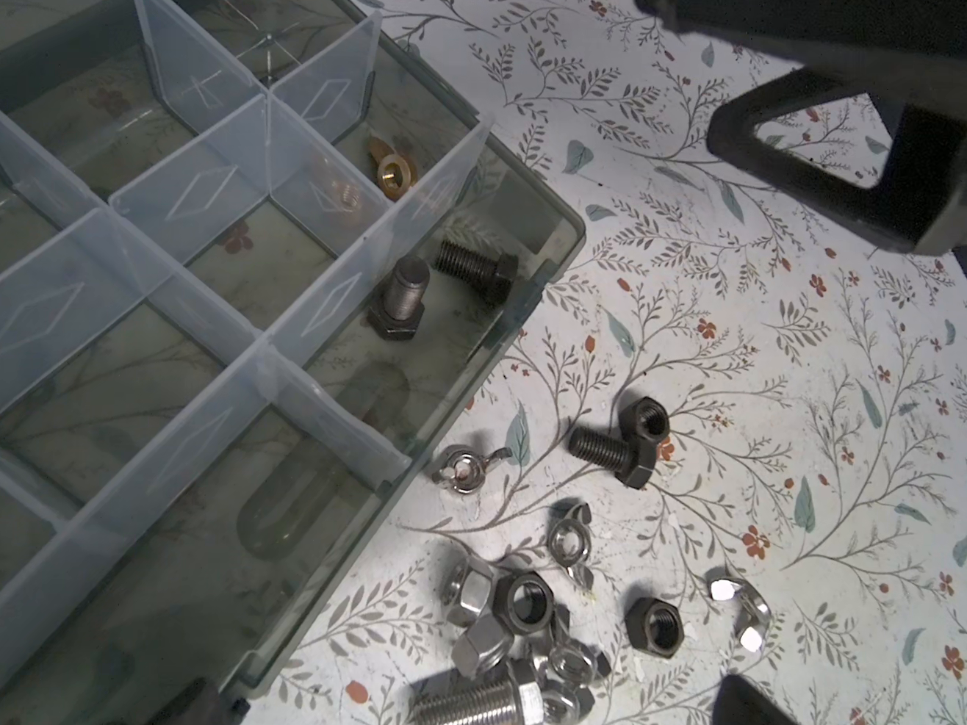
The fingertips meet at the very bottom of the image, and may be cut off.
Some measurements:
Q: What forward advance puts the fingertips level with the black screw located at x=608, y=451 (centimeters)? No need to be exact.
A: 15cm
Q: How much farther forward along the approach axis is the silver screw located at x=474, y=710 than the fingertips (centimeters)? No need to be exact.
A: 6cm
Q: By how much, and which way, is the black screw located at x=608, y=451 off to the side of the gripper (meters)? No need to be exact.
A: Right by 0.07m
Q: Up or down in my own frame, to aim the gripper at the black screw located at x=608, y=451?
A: Down
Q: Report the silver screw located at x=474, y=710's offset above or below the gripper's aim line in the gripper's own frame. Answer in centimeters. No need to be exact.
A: Down by 9cm
